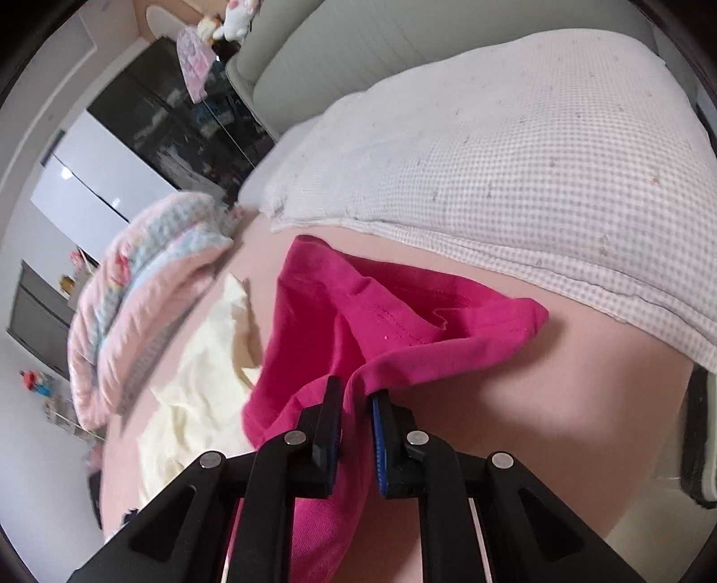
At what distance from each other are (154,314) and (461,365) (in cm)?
75.2

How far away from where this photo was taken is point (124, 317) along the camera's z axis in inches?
21.59

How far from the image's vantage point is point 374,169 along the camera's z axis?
1.031ft

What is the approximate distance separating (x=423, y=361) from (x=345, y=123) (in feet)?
1.784

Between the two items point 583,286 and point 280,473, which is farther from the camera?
point 583,286

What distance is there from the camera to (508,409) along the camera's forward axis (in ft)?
0.436

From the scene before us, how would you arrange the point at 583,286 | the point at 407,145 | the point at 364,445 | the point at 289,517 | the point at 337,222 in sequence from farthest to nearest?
the point at 337,222 → the point at 407,145 → the point at 583,286 → the point at 364,445 → the point at 289,517

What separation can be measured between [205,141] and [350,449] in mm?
2231

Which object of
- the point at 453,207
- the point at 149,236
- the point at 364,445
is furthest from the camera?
the point at 149,236

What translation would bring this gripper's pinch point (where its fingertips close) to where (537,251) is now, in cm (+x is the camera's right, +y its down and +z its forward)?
(11.8, -7.3, 2.2)

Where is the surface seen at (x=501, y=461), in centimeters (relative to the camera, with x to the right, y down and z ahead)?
(4.0, 4.3, 6.0)

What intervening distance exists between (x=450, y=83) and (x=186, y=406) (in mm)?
617

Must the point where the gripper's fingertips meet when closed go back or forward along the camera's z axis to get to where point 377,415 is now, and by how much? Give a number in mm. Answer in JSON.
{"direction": "back", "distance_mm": 43}

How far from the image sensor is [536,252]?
152 millimetres

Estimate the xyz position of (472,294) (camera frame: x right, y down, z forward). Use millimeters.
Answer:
(67, -7, 151)

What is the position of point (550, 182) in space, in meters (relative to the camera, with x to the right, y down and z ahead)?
(0.120, -0.077, 0.126)

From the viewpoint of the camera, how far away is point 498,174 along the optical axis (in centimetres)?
16.2

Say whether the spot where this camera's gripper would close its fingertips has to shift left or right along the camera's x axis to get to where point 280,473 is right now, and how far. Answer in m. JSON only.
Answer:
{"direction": "left", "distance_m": 0.021}

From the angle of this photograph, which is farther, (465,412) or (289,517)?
(465,412)

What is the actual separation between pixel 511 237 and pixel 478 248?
0.033m

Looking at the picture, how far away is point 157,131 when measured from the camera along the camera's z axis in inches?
52.29

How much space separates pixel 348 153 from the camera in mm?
395

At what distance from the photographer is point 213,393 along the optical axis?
0.317m

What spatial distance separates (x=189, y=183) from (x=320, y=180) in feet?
5.947

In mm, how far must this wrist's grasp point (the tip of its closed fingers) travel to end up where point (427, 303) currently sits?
62

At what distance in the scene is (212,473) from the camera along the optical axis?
0.055m

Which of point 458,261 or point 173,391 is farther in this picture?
point 173,391
